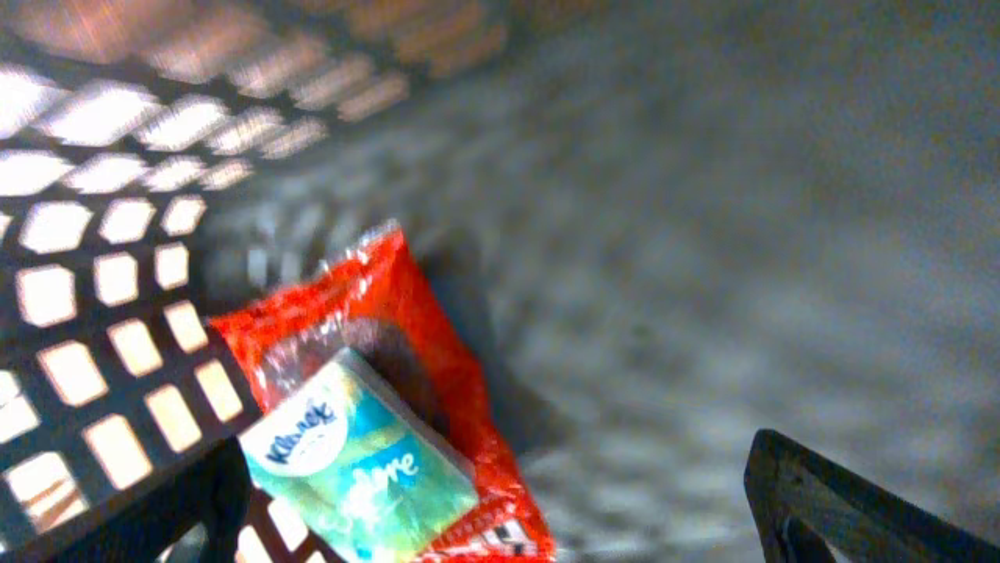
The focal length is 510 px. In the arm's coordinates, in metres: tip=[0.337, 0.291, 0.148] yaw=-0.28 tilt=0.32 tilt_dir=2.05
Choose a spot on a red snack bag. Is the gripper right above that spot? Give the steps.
Red snack bag: pixel (369, 294)
Spot straight below the gripper: (564, 298)
Offset right in the picture ≈ -0.074 m
Offset up in the picture ≈ 0.004 m
Picture right, in the arm's axes = (cos(yaw), sin(yaw)) = (cos(-0.28), sin(-0.28)) = (0.961, -0.276)
Picture up, in the arm's axes = (-sin(yaw), cos(yaw)) = (0.276, 0.961)
Move = offset right · picture right + offset up · picture up = -0.074 · (0.961, -0.276) + 0.004 · (0.276, 0.961) = (-0.070, 0.024) m
Target = tip + move = (0.337, 0.291) + (-0.070, 0.024) = (0.267, 0.315) m
Distance to move = √((-0.070)² + 0.024²) = 0.074 m
Lined up (within 0.02 m)? 0.074 ≥ 0.02, so no
